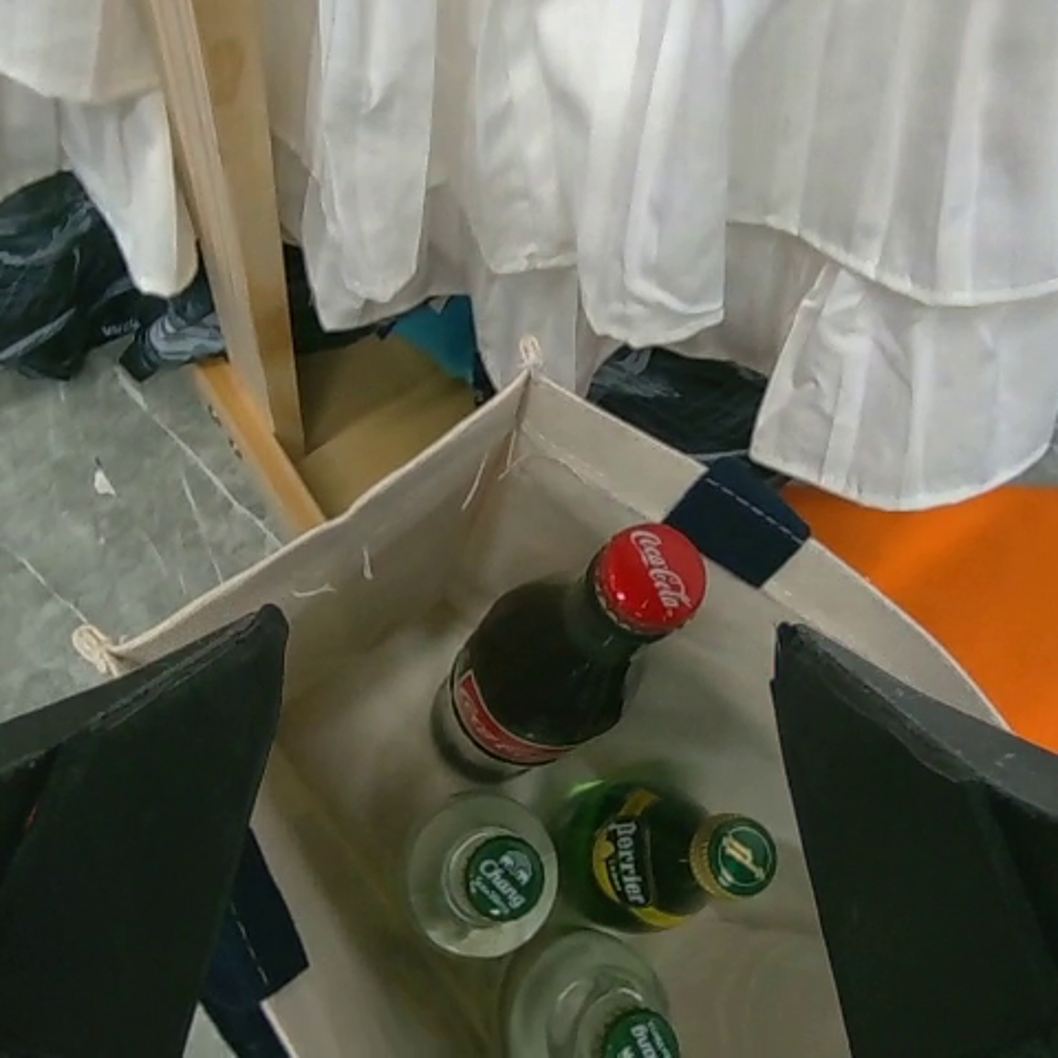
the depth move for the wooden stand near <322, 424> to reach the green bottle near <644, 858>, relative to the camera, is closer
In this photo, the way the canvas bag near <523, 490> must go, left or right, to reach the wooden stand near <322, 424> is left.
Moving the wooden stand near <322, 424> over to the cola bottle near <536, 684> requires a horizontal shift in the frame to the right.
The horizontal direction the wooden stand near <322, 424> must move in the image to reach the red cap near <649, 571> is right.
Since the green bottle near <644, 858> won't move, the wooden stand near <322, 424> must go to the right in the image to meet it.
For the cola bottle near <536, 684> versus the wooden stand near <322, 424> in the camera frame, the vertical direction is down.
